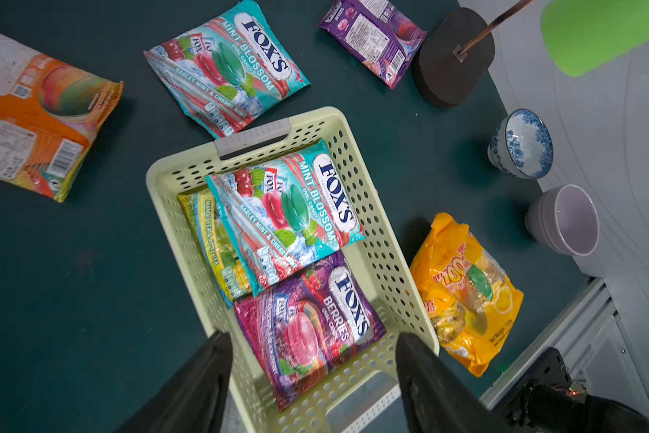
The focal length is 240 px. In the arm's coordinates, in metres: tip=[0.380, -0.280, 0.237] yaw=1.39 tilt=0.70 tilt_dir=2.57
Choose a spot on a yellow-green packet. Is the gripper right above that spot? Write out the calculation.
Yellow-green packet: pixel (212, 240)
Spot straight below the gripper: (264, 288)
Offset right in the image ≈ -0.056 m
Offset up in the image ≈ 0.049 m
Image right, in the arm's axes = (cos(yaw), sin(yaw)) = (cos(1.39), sin(1.39)) = (0.180, 0.984)
Image up, in the arm's axes = (-sin(yaw), cos(yaw)) = (-0.984, 0.180)
Move = offset right × image right + offset up × image up = -0.056 × (0.180, 0.984) + 0.049 × (-0.984, 0.180) = (-0.058, -0.046) m
Target = tip + move = (0.380, -0.280) + (-0.058, -0.046) = (0.322, -0.326) m
Length of the move = √((-0.058)² + (-0.046)²) = 0.074 m
Lined up (within 0.02 m)? 0.074 ≥ 0.02, so no
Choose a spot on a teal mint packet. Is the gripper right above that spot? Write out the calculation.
Teal mint packet: pixel (290, 214)
Spot straight below the gripper: (264, 288)
Offset right in the image ≈ 0.027 m
Offset up in the image ≈ 0.076 m
Image right, in the arm's axes = (cos(yaw), sin(yaw)) = (cos(1.39), sin(1.39)) = (0.180, 0.984)
Image up, in the arm's axes = (-sin(yaw), cos(yaw)) = (-0.984, 0.180)
Move = offset right × image right + offset up × image up = 0.027 × (0.180, 0.984) + 0.076 × (-0.984, 0.180) = (-0.070, 0.040) m
Target = tip + move = (0.380, -0.280) + (-0.070, 0.040) = (0.310, -0.240) m
Length of the move = √((-0.070)² + 0.040²) = 0.081 m
Lined up (within 0.02 m)? 0.081 ≥ 0.02, so no
